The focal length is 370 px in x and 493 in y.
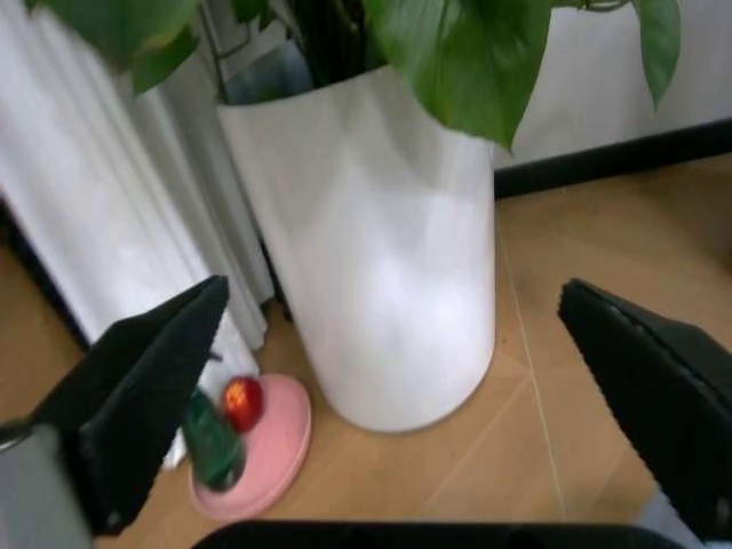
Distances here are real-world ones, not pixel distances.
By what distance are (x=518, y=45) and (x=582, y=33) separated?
64.1 cm

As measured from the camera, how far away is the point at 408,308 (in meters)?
0.46

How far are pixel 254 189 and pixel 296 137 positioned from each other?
3.93 inches

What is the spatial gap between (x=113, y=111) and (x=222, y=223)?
272 mm

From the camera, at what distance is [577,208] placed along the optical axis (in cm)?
81.3

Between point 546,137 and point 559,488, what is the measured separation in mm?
624

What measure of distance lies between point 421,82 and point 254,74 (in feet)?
1.20

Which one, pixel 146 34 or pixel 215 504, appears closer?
pixel 146 34

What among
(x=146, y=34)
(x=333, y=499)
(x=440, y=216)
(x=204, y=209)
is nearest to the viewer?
(x=146, y=34)

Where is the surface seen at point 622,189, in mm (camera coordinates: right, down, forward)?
(580, -148, 814)

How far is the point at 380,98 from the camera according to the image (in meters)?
0.35

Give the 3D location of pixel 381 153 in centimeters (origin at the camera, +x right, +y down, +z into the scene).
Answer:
(1.9, -9.3, 37.0)

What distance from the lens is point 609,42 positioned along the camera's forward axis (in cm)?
75.4

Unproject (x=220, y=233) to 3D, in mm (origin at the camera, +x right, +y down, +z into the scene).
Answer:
(-254, -59, 657)

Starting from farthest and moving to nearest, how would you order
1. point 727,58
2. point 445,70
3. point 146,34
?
point 727,58 → point 445,70 → point 146,34

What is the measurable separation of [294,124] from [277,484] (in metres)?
0.39

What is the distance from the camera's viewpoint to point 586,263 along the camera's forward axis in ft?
2.30

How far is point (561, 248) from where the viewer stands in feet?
2.44

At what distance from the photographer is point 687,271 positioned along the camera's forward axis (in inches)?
24.66

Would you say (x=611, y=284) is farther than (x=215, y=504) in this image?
Yes

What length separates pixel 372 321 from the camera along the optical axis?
1.558 ft

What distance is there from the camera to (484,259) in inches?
19.85
